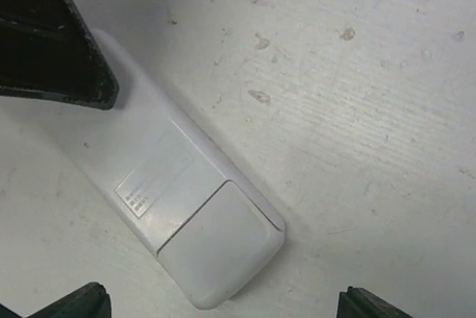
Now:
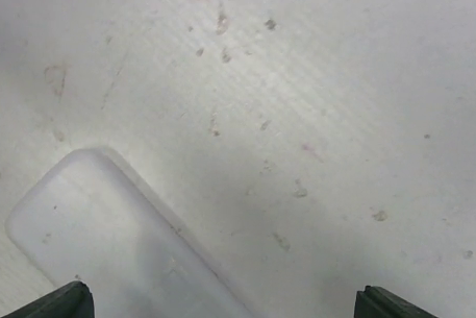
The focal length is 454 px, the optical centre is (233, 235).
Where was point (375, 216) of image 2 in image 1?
[342, 36]
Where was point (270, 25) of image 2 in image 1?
out of view
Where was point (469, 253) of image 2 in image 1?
[460, 34]
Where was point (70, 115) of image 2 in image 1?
hidden
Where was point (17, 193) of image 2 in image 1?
[36, 140]
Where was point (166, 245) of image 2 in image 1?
[146, 124]
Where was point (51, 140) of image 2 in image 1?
hidden
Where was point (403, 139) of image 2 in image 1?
out of view
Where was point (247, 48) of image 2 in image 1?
out of view
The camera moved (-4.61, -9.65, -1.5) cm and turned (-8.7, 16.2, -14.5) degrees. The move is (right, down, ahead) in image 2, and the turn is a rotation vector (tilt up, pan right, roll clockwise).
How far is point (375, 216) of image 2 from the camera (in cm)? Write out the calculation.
In image 1: (342, 36)
Lens distortion: small
With the camera's turn undone = (342, 36) rotated by (8.7, -16.2, 14.5) degrees = (272, -22)
Disparity in y = -22 − 216 = -238 px
Pixels from centre = -22 − 235 = -257 px
Depth = (focal length × move down − pixels from centre × move ahead) ÷ disparity = (454 × (-9.65) − (-257) × (-1.5)) ÷ (-238) = (-4381.1 − 385.5) ÷ (-238) = -4766.6 ÷ (-238) = 20.0 cm
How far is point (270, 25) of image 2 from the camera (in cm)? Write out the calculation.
In image 1: out of view, so can't triangulate
Depth by eye ≈ 18.8 cm
